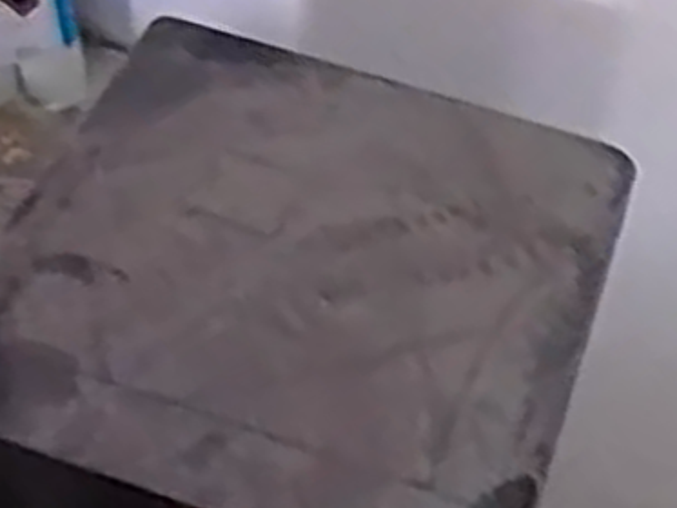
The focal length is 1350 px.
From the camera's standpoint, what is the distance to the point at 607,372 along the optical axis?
3.524ft

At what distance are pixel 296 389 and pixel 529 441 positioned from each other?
112 millimetres

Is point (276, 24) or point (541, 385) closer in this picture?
point (541, 385)

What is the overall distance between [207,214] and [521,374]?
0.190 metres

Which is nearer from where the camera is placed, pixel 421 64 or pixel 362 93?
pixel 362 93

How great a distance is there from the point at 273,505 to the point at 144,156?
0.741ft

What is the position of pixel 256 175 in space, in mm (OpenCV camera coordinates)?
(-45, -43, 744)

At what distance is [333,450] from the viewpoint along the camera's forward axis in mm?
629

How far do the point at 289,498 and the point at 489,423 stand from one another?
0.102 meters

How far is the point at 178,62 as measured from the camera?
31.05 inches

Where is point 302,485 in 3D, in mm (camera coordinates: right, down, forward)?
(-16, 104, 620)

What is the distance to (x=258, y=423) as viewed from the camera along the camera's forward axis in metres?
0.637

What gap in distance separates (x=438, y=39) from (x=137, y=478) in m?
0.472

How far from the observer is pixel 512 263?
2.220 feet

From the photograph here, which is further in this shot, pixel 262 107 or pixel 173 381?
pixel 262 107

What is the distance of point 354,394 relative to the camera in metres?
0.643

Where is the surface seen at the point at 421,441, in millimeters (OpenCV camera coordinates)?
(39, 86, 628)

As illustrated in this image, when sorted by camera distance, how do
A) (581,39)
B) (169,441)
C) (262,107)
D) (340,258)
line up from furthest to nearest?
(581,39) → (262,107) → (340,258) → (169,441)

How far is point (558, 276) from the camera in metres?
0.672

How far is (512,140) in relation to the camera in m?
0.745

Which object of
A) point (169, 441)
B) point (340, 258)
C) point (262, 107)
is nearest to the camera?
point (169, 441)

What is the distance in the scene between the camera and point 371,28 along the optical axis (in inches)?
39.53

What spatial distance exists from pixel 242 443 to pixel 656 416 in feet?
1.838
